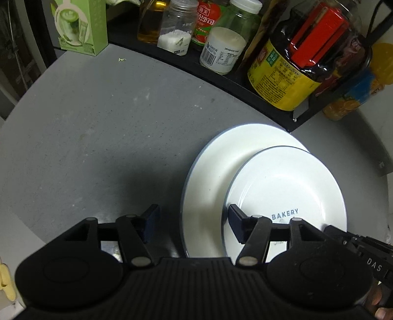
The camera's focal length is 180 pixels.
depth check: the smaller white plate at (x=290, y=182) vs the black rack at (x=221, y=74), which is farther The black rack
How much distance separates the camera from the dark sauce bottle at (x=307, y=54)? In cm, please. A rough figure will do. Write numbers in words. Fifteen centimetres
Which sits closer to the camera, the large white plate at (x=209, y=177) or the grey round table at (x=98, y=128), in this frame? The large white plate
